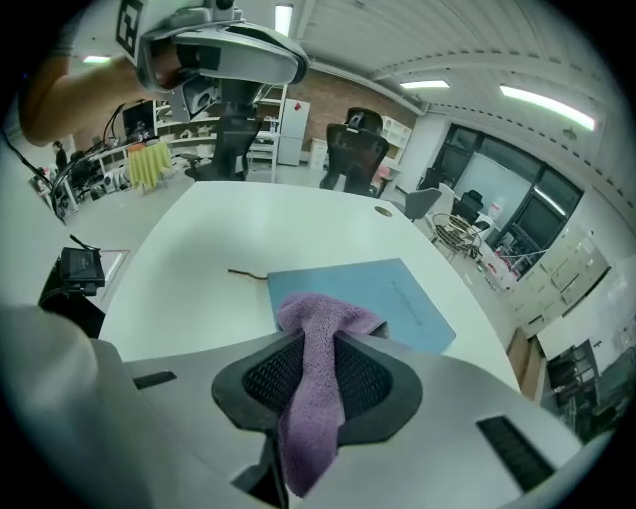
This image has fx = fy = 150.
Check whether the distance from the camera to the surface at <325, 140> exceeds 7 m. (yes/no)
no
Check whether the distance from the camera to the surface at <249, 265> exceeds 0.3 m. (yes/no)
no
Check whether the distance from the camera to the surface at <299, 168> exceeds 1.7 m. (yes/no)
yes
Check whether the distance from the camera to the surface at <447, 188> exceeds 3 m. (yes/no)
no
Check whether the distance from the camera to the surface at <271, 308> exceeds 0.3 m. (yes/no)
no
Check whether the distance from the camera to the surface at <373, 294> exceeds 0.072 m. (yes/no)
yes
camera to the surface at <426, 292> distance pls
0.205 m
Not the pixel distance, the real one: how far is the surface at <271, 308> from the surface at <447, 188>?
1.959 m
